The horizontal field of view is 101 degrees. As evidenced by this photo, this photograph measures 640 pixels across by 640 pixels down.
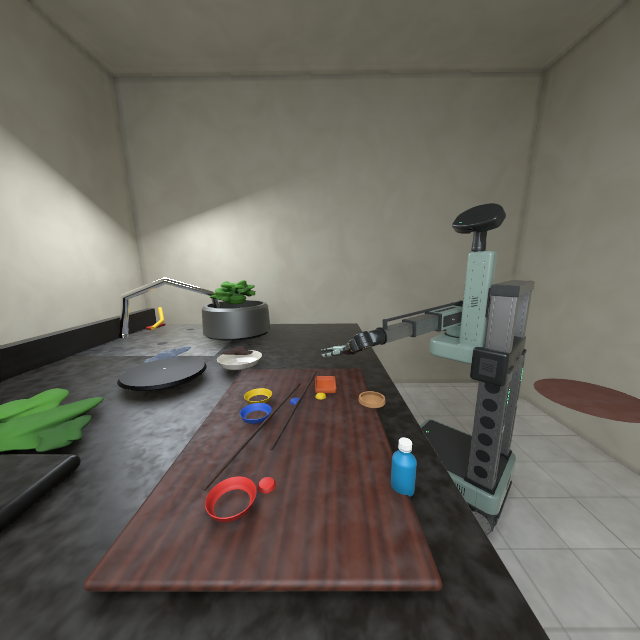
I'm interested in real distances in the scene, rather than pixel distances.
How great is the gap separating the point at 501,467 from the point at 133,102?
4.28m

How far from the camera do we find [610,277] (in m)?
1.96

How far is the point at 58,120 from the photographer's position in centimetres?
201.9

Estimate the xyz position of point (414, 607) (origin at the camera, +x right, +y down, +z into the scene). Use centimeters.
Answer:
(15.6, 47.4, 43.5)

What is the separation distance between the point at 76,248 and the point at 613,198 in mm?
4164

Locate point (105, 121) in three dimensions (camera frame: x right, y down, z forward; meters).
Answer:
(-2.002, -1.853, 2.461)

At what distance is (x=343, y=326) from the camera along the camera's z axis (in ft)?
7.86

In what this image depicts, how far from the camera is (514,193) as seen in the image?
274.5 cm

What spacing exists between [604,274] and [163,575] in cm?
298.1

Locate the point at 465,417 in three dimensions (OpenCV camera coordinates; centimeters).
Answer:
(136.3, 91.3, 246.9)

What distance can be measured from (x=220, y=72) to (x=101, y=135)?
1.25 metres

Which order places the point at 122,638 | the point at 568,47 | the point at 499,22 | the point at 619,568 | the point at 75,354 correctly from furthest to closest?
the point at 568,47
the point at 499,22
the point at 75,354
the point at 619,568
the point at 122,638

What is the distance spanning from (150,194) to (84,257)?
0.97m

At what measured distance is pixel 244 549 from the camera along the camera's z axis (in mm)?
501

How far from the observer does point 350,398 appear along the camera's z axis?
1.06m

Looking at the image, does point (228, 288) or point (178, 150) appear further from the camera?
point (178, 150)

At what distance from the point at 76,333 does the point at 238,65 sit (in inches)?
104.35

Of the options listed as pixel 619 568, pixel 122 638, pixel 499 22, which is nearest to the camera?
pixel 122 638

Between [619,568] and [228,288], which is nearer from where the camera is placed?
[619,568]

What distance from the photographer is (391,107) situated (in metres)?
2.59

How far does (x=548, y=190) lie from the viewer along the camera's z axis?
2484mm

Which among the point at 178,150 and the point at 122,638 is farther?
the point at 178,150

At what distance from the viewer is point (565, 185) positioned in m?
2.31
